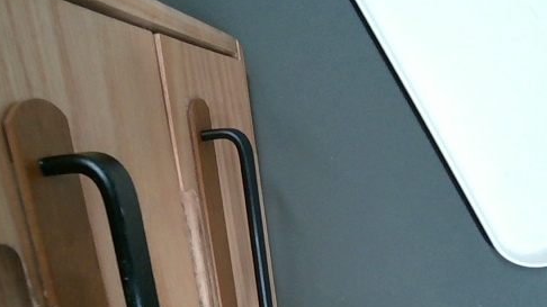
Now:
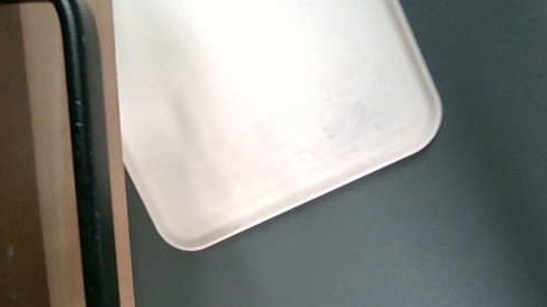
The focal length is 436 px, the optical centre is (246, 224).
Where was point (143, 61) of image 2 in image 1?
[474, 60]
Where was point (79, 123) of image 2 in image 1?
moved
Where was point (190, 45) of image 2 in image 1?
[537, 34]
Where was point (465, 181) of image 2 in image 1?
out of view
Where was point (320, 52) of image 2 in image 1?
out of view
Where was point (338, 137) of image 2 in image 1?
out of view
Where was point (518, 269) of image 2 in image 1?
out of view
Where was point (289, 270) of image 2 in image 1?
out of view
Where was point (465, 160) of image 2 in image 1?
out of view
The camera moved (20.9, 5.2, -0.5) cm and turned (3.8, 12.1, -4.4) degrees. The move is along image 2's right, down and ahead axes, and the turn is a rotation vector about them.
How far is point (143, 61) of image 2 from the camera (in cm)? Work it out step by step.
Match in image 1: (474, 60)
Lens distortion: small
Corrected for the turn = (474, 60) rotated by (-3.8, -12.1, 4.4) degrees = (373, 117)
Shift in x = 373 - 143 = 230 px
Pixels from centre = 373 - 246 = 127 px
Depth = (focal length * move right - pixels from centre * move ahead) / shift = (436 * 20.9 - 127 * (-0.5)) / 230 = (9112.4 - (-63.5)) / 230 = 9175.9 / 230 = 39.9 cm
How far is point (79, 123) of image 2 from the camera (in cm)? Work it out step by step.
Match in image 1: it moved, so can't triangulate
Depth: about 12.9 cm
